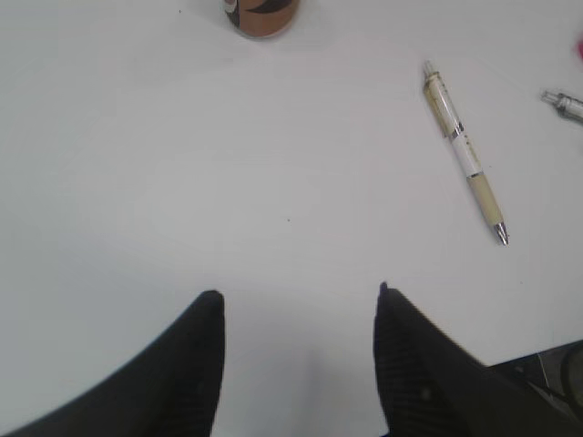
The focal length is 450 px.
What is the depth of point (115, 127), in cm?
32.4
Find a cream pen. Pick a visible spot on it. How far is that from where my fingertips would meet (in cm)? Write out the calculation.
Where the fingertips would meet: at (300, 321), depth ≈ 12.0 cm
Cream pen: at (465, 155), depth ≈ 33.2 cm
Forward = object depth - fingertip depth = 33.2 - 12.0 = 21.2 cm
Right of the fingertips ≈ 12.5 cm
Down from the fingertips ≈ -6.7 cm
Distance = √(forward² + right² + down²) = √(21.2² + 12.5² + (-6.7)²) = 25.5 cm
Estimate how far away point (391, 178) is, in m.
0.332
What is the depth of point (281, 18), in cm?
32.1
